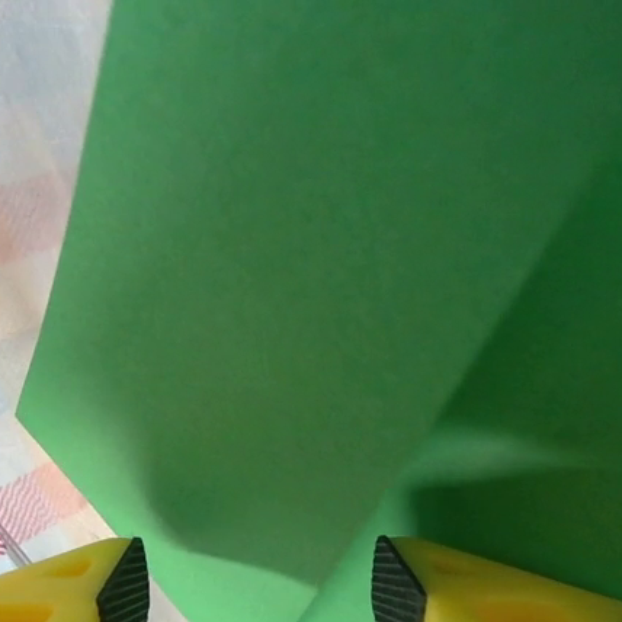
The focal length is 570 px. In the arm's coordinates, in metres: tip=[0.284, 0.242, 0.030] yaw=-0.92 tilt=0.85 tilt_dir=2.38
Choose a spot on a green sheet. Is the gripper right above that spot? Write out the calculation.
Green sheet: pixel (326, 189)
Where the gripper would land: (325, 514)
Gap right in the picture ~ -0.006 m
Gap up in the picture ~ 0.057 m
Picture right, in the arm's axes = (cos(yaw), sin(yaw)) = (cos(-0.92), sin(-0.92)) = (0.606, -0.796)
Picture up, in the arm's axes = (-sin(yaw), cos(yaw)) = (0.796, 0.606)
Move = gap right * picture right + gap up * picture up = -0.006 * (0.606, -0.796) + 0.057 * (0.796, 0.606) = (0.042, 0.039) m
New position = tip + move = (0.284, 0.242) + (0.042, 0.039) = (0.326, 0.281) m
Length of the move = sqrt(0.042**2 + 0.039**2) = 0.057 m
Lined up (within 0.02 m)? 0.057 >= 0.02, so no
